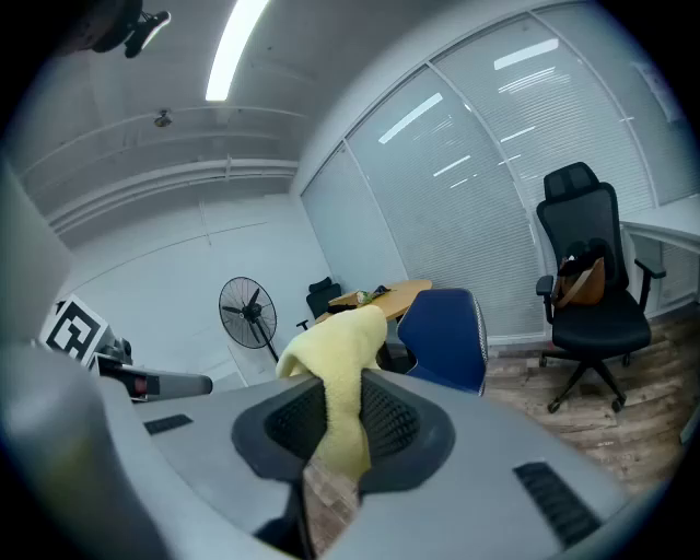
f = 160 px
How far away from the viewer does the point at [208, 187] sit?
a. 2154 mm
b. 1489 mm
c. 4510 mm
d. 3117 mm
b. 1489 mm
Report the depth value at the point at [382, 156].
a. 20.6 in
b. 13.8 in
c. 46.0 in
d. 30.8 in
c. 46.0 in
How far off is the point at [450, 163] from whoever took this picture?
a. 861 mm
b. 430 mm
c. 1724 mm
a. 861 mm
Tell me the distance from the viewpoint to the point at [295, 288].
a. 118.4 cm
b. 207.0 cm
b. 207.0 cm
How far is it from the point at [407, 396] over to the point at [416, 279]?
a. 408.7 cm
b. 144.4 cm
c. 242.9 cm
b. 144.4 cm
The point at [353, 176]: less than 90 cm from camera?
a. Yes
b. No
b. No
